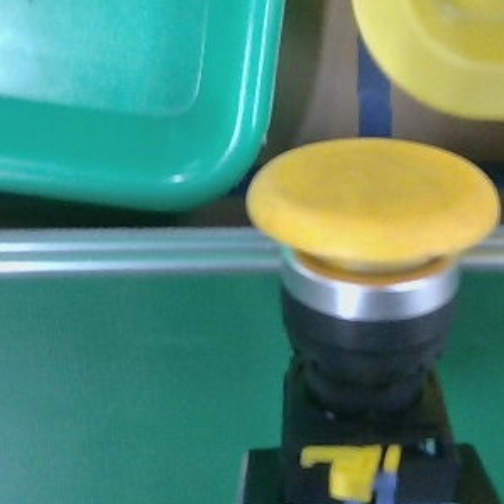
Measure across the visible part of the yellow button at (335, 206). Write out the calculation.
Actual size ≈ 4.1 cm
Opposite edges: (247, 206), (498, 206)
Apparent size = 498 − 247 = 251 px
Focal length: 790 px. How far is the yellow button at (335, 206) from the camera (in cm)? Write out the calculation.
Distance from the camera = focal length × actual size / apparent size = 790 × 4.1 / 251 = 12.9 cm
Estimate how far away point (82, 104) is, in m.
0.23
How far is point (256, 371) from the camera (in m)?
0.18
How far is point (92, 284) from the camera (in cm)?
17.7
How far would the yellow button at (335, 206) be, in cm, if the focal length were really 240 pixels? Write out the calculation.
Distance from the camera = focal length × actual size / apparent size = 240 × 4.1 / 251 = 3.9 cm
